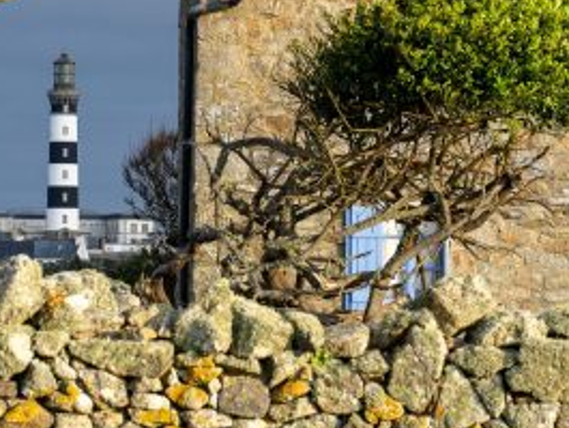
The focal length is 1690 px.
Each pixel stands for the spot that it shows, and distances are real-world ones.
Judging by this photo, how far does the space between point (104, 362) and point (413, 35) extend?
14.0 feet

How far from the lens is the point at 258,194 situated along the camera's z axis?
11.4 m

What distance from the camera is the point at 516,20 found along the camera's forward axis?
1115 centimetres

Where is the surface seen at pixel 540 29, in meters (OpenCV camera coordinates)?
(1.70, -1.23, 11.24)

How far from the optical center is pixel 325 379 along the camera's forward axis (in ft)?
25.9

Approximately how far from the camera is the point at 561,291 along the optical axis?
14777mm

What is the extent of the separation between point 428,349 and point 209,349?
1.02 metres

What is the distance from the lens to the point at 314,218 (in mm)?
14940

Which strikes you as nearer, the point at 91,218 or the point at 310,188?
the point at 310,188

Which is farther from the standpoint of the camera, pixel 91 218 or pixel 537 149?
pixel 91 218

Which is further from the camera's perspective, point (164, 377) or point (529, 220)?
point (529, 220)

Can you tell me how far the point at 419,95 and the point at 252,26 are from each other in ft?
12.3

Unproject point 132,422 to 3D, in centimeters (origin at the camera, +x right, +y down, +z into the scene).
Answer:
(-70, 96, 783)

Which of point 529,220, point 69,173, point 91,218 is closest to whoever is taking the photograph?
point 529,220

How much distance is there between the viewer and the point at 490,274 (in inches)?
579

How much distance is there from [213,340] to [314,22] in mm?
7389

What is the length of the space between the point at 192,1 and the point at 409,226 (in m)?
6.19

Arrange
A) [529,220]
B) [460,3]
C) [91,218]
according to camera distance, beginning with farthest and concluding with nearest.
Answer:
[91,218] > [529,220] > [460,3]

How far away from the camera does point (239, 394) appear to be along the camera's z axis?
7.84 meters

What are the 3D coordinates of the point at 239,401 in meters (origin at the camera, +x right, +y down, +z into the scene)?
(-0.21, 0.86, 7.84)

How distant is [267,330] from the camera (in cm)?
779

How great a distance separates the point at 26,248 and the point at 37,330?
17.4 meters

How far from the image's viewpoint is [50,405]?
25.7 ft
